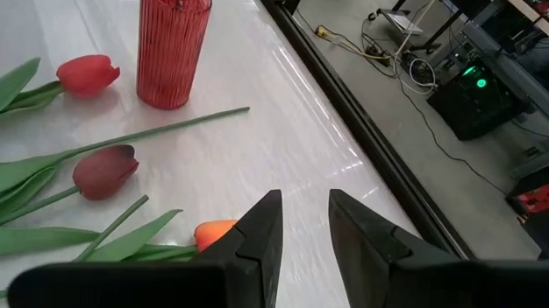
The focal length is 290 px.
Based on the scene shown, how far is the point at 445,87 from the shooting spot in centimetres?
226.4

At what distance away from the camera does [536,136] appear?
7.610 feet

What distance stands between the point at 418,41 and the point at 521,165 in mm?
1396

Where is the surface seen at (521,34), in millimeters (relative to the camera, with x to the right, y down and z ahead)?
(1858, -902, 2078)

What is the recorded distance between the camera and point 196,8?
21.1cm

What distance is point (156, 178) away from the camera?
0.827ft

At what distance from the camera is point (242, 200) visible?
27.4 centimetres

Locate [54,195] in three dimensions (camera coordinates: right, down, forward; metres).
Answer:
(-0.161, 0.031, 0.208)

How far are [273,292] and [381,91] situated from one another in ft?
7.485

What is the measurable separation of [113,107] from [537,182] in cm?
267.0

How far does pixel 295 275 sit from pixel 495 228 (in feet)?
6.989

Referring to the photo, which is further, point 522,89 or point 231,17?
point 522,89

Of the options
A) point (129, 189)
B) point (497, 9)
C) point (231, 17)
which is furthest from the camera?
point (497, 9)

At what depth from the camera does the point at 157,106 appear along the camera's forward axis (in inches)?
11.21

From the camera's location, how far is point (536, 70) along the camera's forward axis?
214.7 centimetres

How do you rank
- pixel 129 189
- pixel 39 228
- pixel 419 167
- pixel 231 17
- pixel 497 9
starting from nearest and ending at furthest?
pixel 39 228 < pixel 129 189 < pixel 231 17 < pixel 419 167 < pixel 497 9

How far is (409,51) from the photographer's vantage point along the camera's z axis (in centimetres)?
256.6

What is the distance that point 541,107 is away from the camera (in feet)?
6.540

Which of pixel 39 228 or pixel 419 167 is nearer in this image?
pixel 39 228

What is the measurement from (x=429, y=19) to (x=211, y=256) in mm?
3292

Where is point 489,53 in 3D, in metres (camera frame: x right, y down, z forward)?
(1.653, -0.772, 2.121)

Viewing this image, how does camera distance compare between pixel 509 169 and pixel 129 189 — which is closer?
pixel 129 189

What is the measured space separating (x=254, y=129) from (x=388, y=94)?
2.096 metres
